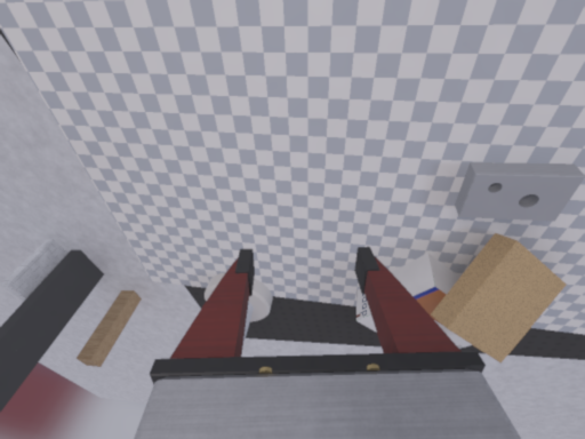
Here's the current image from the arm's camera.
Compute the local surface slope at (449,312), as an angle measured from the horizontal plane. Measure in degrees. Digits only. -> 90
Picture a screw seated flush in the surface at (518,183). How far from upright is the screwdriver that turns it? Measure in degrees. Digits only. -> 0
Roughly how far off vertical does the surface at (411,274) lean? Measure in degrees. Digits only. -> 0
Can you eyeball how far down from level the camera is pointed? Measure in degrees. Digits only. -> 46
